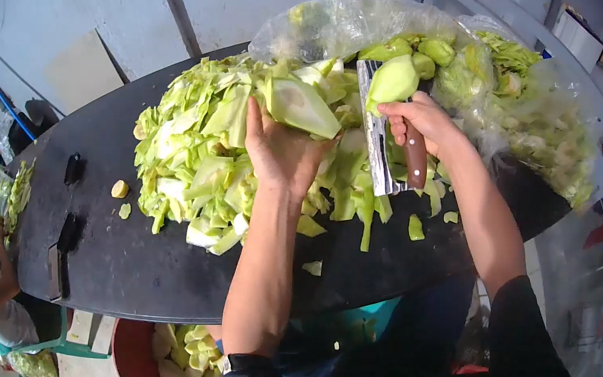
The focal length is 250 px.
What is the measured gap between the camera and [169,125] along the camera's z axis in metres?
0.39

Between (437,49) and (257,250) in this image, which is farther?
(437,49)

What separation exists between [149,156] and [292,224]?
32.7 cm

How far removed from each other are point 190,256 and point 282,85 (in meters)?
0.31

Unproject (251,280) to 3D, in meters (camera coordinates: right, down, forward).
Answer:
(-0.058, 0.109, 0.272)

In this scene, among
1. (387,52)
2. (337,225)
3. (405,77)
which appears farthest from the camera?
(387,52)

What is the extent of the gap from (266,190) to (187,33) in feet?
4.22

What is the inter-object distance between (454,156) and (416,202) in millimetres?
119

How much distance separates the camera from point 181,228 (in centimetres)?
39.8

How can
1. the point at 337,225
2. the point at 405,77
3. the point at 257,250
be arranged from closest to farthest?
the point at 257,250 → the point at 405,77 → the point at 337,225

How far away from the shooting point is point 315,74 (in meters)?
0.41

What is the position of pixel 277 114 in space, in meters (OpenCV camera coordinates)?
(-0.030, -0.094, 0.303)

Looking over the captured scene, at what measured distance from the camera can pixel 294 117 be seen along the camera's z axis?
0.31 m

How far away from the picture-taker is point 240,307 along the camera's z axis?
0.872 feet

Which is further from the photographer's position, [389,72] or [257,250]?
[389,72]

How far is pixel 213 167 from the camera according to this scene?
367 mm

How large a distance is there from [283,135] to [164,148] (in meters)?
0.25

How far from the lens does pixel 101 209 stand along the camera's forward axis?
43.7cm

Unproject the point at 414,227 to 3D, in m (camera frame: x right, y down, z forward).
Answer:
(0.182, 0.064, 0.363)

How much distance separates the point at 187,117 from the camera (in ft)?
1.25

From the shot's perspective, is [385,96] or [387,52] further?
[387,52]

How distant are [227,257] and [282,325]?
144mm

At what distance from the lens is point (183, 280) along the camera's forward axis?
0.35m
